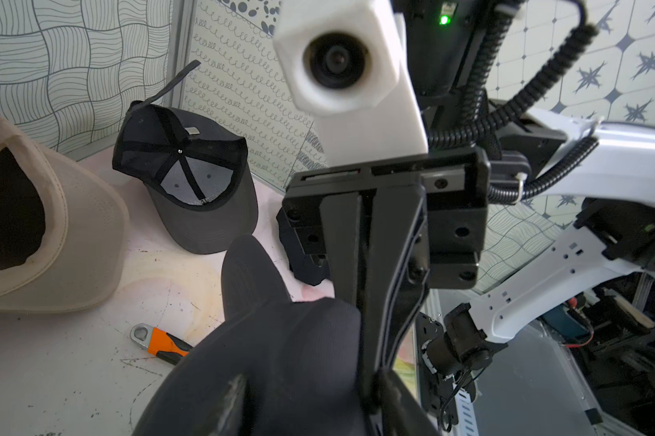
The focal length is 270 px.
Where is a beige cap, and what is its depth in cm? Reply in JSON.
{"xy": [67, 276], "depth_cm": 32.3}
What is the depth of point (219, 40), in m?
0.602
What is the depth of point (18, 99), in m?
0.373
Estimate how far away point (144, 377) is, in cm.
32.1
